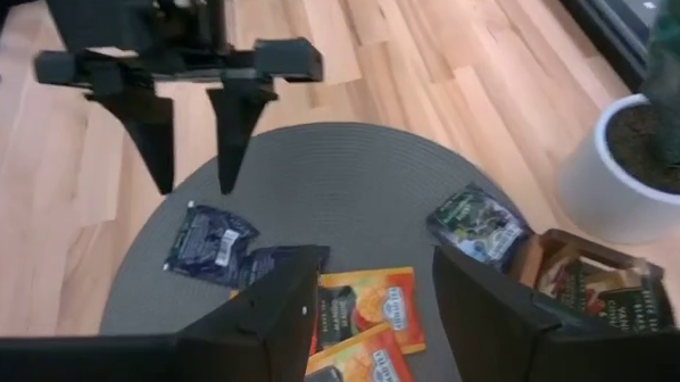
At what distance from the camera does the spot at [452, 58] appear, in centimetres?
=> About 41.0 cm.
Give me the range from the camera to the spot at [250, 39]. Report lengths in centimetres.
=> About 46.3 cm.
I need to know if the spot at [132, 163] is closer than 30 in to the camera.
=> Yep.
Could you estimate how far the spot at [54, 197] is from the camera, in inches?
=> About 15.0 in.
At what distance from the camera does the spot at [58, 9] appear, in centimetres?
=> About 17.6 cm.
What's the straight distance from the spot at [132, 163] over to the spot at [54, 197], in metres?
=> About 0.085 m.
